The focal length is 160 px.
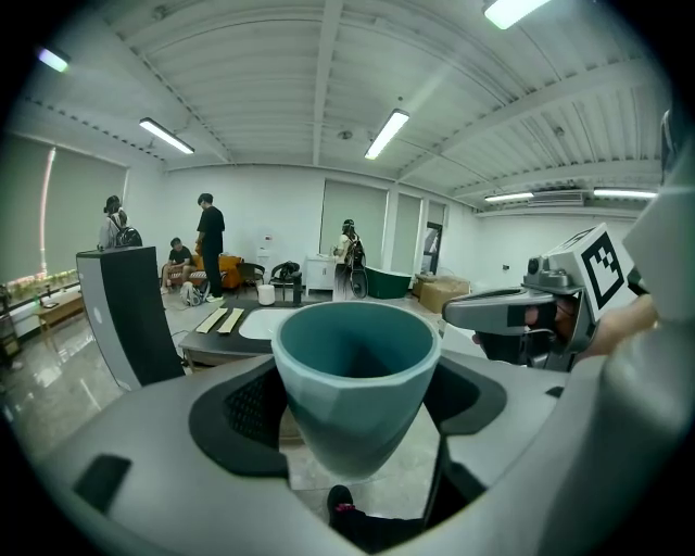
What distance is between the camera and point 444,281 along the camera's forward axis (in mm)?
3023

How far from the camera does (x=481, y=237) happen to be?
13.563ft

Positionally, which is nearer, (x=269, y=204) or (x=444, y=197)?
(x=269, y=204)

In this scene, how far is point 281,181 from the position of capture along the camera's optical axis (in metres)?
2.98

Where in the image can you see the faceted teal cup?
[356,349]

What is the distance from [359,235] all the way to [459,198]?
2903 mm

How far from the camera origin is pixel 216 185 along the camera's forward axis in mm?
2609

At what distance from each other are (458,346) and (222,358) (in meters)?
1.36

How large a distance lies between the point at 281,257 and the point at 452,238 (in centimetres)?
442.4

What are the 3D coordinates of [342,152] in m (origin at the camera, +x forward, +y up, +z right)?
(2.650, 2.316, -0.125)

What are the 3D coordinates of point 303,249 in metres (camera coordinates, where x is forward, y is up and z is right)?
(3.360, 0.562, -0.965)

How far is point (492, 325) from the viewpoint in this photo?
113 millimetres

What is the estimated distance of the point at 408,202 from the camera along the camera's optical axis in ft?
12.33

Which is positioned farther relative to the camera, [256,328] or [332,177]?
[332,177]

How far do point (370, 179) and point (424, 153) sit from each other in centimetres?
134.5

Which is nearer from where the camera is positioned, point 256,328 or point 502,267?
point 256,328

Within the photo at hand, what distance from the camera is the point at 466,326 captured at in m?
0.13

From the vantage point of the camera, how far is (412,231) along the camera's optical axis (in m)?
3.93
